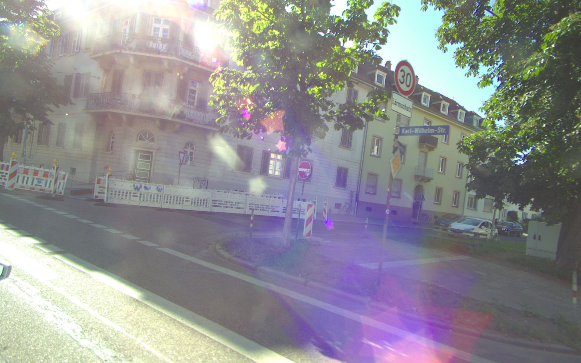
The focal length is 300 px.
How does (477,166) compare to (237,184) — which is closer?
(477,166)

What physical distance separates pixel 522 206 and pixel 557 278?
2373 mm

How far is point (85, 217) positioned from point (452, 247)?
1245 centimetres

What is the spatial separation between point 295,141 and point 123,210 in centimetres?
818

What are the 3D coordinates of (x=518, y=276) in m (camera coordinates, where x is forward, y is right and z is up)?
(8.24, 6.25, -2.31)

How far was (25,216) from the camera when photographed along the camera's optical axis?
745 centimetres

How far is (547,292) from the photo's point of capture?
23.2 feet

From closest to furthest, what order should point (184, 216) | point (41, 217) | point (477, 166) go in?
point (41, 217) → point (477, 166) → point (184, 216)

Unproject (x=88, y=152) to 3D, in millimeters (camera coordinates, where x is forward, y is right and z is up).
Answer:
(19335, -13162, 2343)

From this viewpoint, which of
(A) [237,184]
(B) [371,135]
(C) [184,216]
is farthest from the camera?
(B) [371,135]

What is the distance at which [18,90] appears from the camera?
15610mm

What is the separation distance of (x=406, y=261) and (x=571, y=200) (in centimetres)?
661

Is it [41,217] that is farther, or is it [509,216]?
[509,216]

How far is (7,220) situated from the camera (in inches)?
261

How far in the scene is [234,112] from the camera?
629 cm

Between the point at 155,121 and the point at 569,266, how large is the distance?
62.7 ft

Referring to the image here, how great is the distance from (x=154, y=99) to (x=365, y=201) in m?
18.5

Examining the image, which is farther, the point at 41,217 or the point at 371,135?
the point at 371,135

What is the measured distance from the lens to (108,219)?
8810 millimetres

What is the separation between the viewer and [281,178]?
2178 cm

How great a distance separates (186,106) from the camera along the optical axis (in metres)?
18.3

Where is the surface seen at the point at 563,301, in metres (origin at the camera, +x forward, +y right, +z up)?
(6.59, 6.00, -2.37)

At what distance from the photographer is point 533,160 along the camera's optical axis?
345 inches
